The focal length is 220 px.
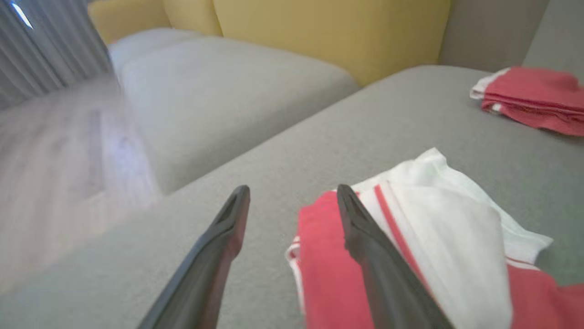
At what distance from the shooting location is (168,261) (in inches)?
8.03

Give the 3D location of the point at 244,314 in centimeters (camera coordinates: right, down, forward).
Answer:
(-3.4, 10.2, 16.0)

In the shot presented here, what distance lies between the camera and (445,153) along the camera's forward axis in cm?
25.0

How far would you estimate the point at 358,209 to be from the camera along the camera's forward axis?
0.09 meters

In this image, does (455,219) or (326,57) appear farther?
(326,57)

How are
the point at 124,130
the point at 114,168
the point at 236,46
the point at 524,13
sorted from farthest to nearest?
the point at 124,130, the point at 114,168, the point at 236,46, the point at 524,13

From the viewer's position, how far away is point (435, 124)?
0.966 ft

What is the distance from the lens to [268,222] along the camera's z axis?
217 mm

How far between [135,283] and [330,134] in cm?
27.9

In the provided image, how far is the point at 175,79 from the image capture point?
661 millimetres

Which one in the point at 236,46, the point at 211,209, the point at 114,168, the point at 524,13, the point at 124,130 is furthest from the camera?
the point at 124,130

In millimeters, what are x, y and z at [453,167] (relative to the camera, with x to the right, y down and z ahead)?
(172, -8, 234)

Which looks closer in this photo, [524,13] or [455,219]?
[455,219]

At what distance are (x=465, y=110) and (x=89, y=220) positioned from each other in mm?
1137

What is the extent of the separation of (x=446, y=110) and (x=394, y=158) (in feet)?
0.48

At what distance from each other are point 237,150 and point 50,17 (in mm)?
3225

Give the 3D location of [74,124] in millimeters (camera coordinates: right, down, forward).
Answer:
(-1512, -343, 1487)

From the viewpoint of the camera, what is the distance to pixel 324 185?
0.789 ft

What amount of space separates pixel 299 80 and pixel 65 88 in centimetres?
310.7

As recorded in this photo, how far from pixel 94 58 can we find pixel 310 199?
3.43 metres

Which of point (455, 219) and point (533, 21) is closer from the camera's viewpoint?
point (455, 219)

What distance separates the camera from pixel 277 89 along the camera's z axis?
524 mm

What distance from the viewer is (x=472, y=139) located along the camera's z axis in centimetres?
26.4
